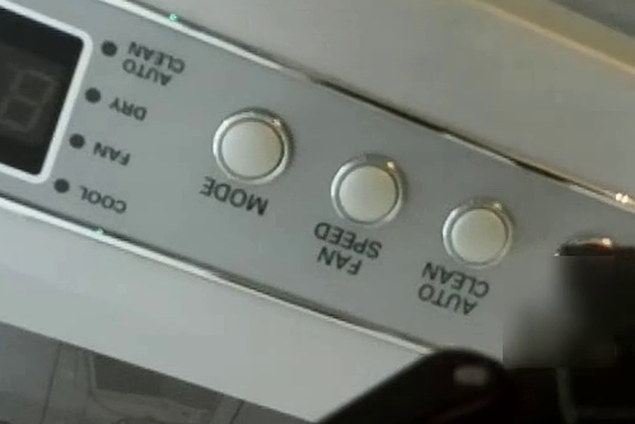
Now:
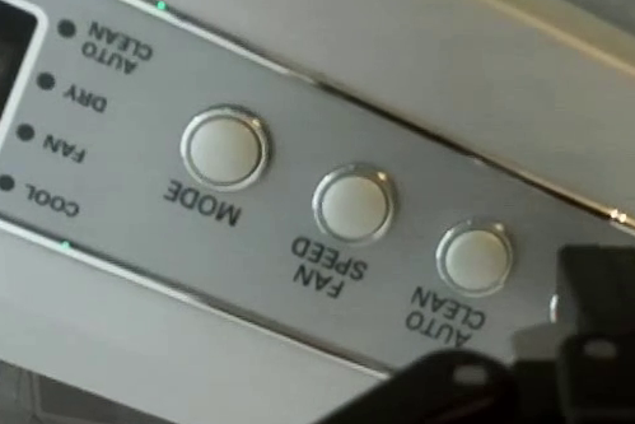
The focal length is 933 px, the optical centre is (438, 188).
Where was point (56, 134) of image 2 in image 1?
[104, 141]
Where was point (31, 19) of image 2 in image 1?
[78, 42]
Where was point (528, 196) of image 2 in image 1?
[523, 177]
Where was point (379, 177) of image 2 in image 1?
[389, 166]
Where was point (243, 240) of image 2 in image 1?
[271, 226]
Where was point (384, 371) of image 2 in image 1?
[398, 340]
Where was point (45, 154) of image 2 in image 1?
[95, 159]
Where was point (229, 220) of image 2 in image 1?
[258, 210]
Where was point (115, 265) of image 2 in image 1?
[160, 254]
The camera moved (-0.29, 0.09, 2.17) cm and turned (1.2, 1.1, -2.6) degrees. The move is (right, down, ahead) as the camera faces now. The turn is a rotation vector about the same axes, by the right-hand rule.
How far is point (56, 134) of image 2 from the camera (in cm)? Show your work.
In image 1: (104, 141)
Lens distortion: small
With the camera's turn undone = (104, 141) rotated by (-1.2, -1.1, 2.6) degrees = (86, 145)
Parallax in x = 86 - 56 = 30 px
Pixels from centre = 86 - 438 = -352 px
Depth = (focal length * move right - pixels from centre * move ahead) / parallax = (933 * (-0.29) - (-352) * 2.17) / 30 = (-270.57 - (-763.84)) / 30 = 493.27 / 30 = 16.4 cm
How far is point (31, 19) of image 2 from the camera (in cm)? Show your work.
In image 1: (78, 42)
Lens distortion: small
With the camera's turn undone = (78, 42) rotated by (-1.2, -1.1, 2.6) degrees = (65, 44)
Parallax in x = 65 - 31 = 34 px
Pixels from centre = 65 - 438 = -373 px
Depth = (focal length * move right - pixels from centre * move ahead) / parallax = (933 * (-0.29) - (-373) * 2.17) / 34 = (-270.57 - (-809.41)) / 34 = 538.84 / 34 = 15.8 cm
